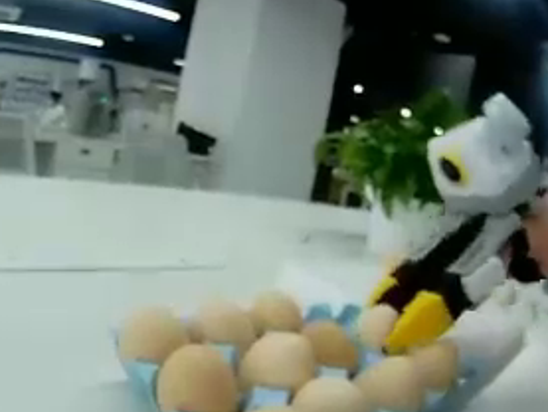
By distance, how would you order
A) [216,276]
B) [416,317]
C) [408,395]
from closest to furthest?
1. [408,395]
2. [416,317]
3. [216,276]

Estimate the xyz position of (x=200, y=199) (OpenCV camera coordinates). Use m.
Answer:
(-0.175, -0.017, 1.001)

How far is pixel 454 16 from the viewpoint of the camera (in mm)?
3501

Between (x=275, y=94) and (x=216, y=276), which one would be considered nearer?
(x=216, y=276)

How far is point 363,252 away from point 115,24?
502.9 centimetres

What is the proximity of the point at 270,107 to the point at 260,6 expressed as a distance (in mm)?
861

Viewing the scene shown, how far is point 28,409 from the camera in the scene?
0.169 metres

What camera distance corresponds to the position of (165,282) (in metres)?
0.406

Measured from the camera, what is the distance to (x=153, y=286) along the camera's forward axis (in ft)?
1.274

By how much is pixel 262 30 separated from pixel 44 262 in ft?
10.589

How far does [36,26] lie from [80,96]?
7.219 feet

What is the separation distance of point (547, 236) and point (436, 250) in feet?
0.304

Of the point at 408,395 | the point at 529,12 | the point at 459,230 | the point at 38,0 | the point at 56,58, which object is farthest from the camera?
the point at 56,58

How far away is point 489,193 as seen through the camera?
27.2 centimetres

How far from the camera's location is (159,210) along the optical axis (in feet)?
2.462

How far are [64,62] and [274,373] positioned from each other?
5.445 metres

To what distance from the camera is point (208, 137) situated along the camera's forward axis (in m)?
3.069

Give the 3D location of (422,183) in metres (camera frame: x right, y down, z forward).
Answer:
(0.268, -0.045, 0.726)

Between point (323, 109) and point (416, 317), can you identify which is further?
point (323, 109)

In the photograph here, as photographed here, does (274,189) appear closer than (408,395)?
No

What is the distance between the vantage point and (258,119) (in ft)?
10.931

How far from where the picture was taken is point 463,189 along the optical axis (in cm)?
29.2

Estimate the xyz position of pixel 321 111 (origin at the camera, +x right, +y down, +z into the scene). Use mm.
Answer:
(439, -846, 3715)
